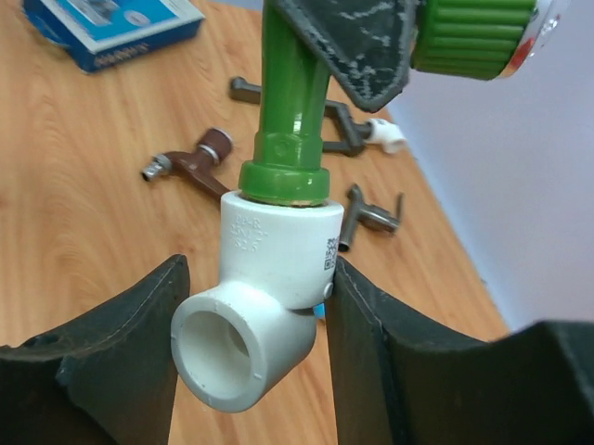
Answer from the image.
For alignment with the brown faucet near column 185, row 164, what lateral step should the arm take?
Maybe 67 mm left.
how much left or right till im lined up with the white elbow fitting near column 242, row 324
Roughly 3 mm right.
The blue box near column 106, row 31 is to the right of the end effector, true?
No.
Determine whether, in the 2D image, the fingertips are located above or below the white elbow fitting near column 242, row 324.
In the 2D image, the fingertips are above the white elbow fitting near column 242, row 324.
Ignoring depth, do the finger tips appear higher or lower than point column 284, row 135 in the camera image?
The finger tips are lower in the camera image.
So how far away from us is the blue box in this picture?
That's 447 mm.
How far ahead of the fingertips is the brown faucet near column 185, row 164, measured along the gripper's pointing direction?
About 231 mm.
